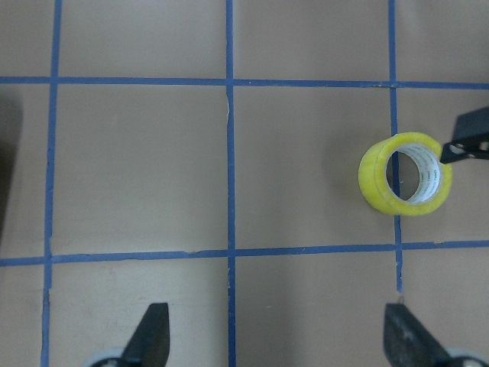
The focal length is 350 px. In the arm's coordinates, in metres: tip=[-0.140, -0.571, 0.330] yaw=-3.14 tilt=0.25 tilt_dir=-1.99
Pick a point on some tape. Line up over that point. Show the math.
Tape: at (420, 147)
Where the gripper would land: (233, 253)
Error right in the picture ≈ 0.253 m
Error up in the picture ≈ 0.141 m
Picture right, in the arm's axes = (cos(yaw), sin(yaw)) = (cos(-3.14), sin(-3.14)) = (-1.000, -0.002)
Picture up, in the arm's axes = (-sin(yaw), cos(yaw)) = (0.002, -1.000)
Move = error right × picture right + error up × picture up = 0.253 × (-1.000, -0.002) + 0.141 × (0.002, -1.000) = (-0.253, -0.142) m
Goal = tip + move = (-0.140, -0.571) + (-0.253, -0.142) = (-0.393, -0.713) m
Length of the move = √((-0.253)² + (-0.142)²) = 0.290 m
Lined up before moving (within 0.02 m)? 0.290 ≥ 0.02, so no
